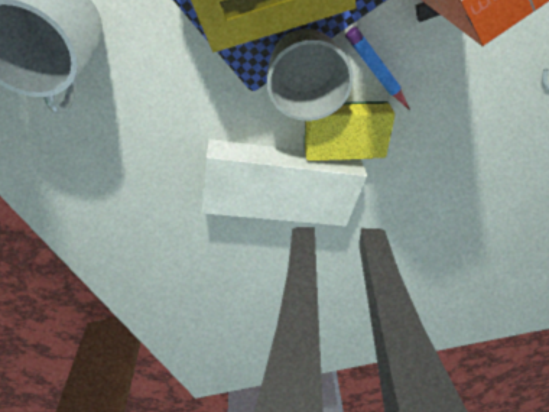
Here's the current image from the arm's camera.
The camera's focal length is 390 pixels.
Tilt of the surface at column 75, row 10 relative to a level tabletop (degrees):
88 deg
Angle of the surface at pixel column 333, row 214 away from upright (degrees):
90 deg
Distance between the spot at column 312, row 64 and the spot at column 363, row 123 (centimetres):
9.9 centimetres
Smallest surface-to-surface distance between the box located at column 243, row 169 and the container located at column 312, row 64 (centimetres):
8.1 centimetres
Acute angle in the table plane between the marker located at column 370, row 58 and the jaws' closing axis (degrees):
50 deg
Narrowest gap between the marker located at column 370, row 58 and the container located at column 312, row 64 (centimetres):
1.3 centimetres
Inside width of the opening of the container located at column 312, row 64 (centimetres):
8.8 centimetres
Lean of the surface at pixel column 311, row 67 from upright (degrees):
90 deg
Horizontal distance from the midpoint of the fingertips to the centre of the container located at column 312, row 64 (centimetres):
11.9 centimetres
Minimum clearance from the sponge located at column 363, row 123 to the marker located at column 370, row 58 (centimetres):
1.0 centimetres
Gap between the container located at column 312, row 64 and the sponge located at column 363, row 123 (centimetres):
0.9 centimetres
